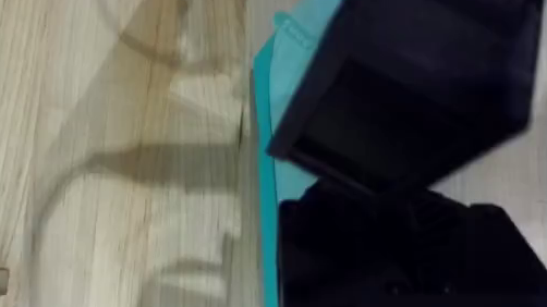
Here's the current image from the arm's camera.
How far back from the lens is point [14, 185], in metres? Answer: 0.261 m
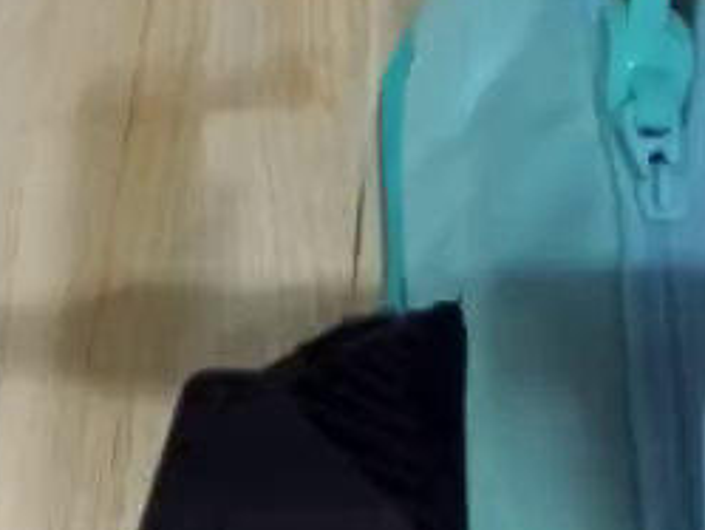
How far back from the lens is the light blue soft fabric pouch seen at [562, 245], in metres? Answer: 0.207 m
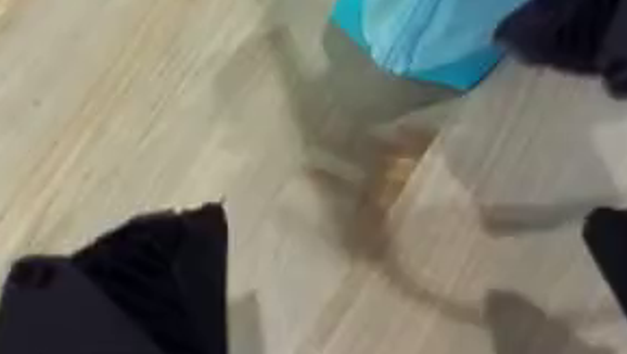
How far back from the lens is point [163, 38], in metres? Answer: 0.399 m
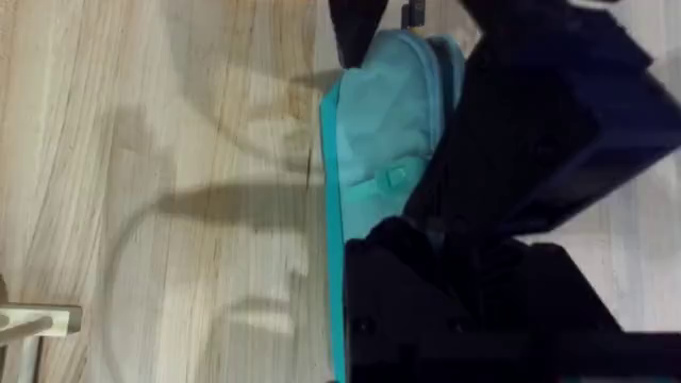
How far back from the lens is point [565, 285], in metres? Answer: 0.135 m
